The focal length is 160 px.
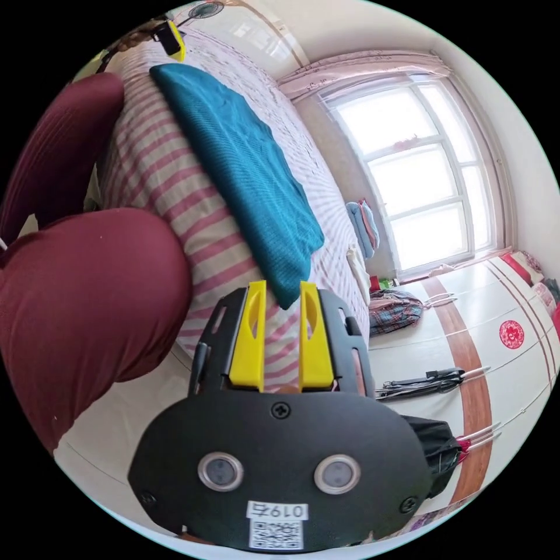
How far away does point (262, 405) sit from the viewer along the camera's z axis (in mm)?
46

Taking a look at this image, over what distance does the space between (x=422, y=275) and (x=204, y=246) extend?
115.00 inches

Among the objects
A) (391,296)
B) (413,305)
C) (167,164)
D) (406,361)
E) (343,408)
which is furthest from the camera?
(391,296)

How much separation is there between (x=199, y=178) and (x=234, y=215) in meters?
0.075

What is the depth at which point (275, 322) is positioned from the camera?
25.8 cm

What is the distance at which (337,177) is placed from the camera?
1.873 metres

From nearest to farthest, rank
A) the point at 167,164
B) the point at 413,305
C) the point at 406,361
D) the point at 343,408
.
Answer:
the point at 343,408 < the point at 167,164 < the point at 406,361 < the point at 413,305

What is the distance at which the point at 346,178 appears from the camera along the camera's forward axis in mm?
1848

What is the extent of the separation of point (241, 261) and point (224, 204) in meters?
0.082

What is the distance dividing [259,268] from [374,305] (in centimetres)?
171.4

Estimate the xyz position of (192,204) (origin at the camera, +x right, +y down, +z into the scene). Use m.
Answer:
(-0.120, -0.107, 0.183)

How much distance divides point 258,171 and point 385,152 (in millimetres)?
2674

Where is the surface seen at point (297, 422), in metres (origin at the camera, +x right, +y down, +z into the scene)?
(0.005, 0.043, 0.041)

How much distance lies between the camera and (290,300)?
0.260 meters

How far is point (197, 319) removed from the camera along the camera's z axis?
235mm

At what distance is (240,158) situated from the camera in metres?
0.213

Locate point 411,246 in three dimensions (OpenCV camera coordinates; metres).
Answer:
(2.061, -0.620, 2.103)

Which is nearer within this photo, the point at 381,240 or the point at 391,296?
the point at 391,296

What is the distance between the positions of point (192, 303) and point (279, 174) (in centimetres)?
37.4

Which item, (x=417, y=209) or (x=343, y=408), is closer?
(x=343, y=408)

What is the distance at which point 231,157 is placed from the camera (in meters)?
0.186

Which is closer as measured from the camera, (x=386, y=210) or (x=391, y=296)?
(x=391, y=296)

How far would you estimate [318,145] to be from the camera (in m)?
1.724
